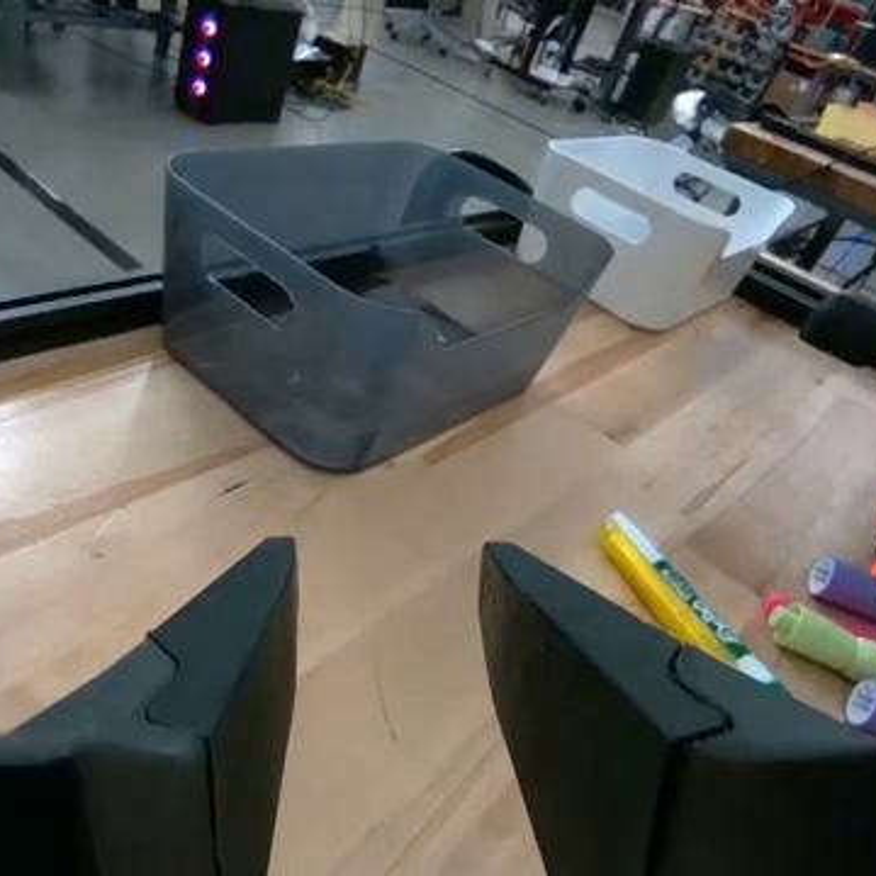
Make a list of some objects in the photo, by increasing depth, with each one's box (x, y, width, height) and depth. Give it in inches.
1. gray translucent plastic bin: [163, 144, 448, 328], 11.1 in
2. yellow marker: [599, 526, 133, 138], 11.9 in
3. white plastic bin: [535, 136, 261, 195], 19.1 in

